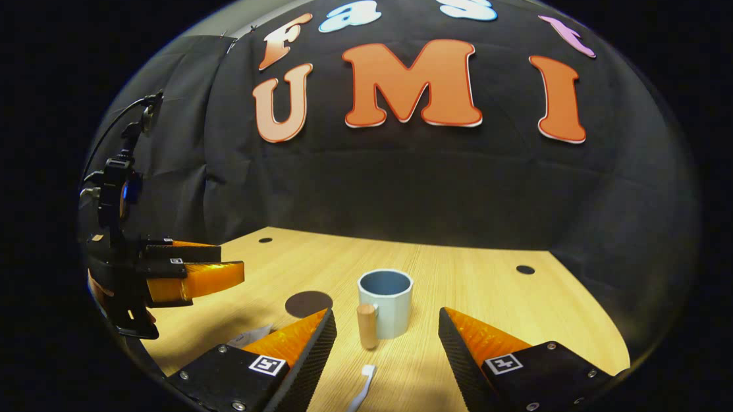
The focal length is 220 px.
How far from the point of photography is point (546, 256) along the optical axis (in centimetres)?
45.4

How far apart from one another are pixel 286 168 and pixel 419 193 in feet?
1.603

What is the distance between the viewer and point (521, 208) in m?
0.481

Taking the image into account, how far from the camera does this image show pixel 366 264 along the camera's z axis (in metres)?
0.518

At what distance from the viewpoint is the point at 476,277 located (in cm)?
41.3

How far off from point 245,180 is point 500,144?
0.989m

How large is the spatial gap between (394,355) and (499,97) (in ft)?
2.124

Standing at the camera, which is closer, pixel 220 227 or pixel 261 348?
pixel 261 348

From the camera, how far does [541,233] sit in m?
0.471

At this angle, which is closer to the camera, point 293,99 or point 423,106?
point 423,106

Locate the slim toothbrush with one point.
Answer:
[352,407]

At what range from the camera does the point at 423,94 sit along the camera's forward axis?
48.3cm

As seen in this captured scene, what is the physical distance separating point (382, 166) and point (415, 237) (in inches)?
10.24

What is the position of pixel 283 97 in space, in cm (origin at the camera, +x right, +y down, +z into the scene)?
(-30.5, -46.6, 67.0)

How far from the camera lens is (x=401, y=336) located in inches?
10.18

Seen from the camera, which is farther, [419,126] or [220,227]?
[220,227]

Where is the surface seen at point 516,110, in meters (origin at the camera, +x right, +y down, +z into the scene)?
(0.362, -0.292, 0.400)

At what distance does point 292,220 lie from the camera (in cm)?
84.5
